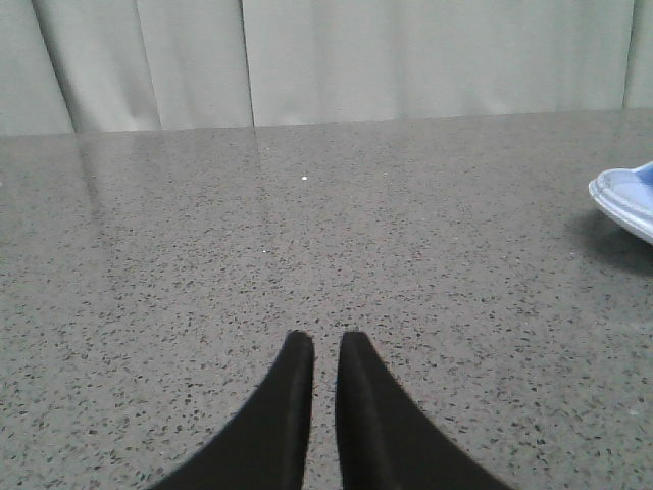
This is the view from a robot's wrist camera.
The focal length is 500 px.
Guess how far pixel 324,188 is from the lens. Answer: Estimated at 42.8cm.
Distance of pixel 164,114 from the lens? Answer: Approximately 63.6cm.
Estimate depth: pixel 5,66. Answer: The depth is 60.9cm.
